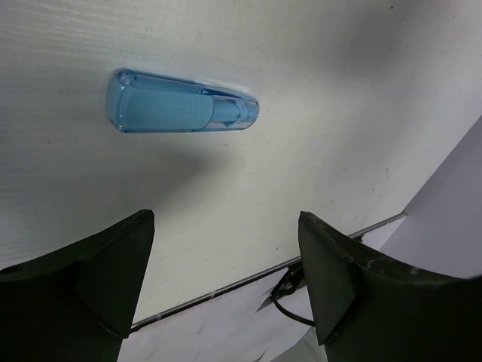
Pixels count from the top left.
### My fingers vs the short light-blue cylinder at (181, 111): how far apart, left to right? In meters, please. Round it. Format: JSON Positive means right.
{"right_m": -0.02}

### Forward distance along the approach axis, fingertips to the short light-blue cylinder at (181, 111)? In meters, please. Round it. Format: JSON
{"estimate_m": 0.04}

